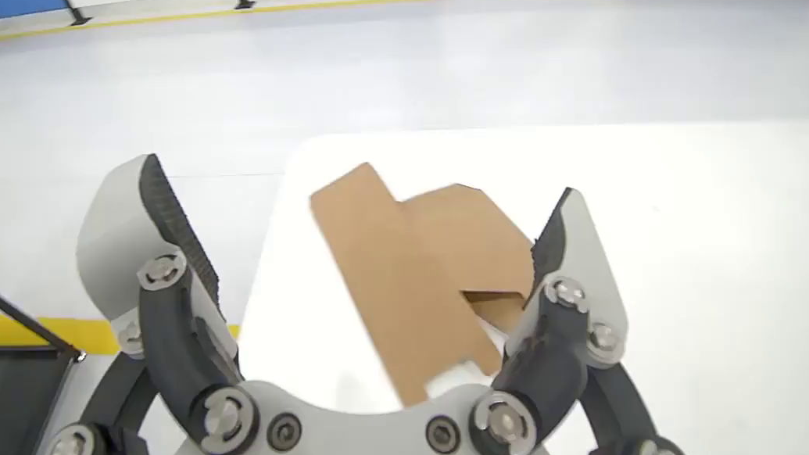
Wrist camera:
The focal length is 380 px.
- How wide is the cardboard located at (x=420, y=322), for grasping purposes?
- 8.6 centimetres.
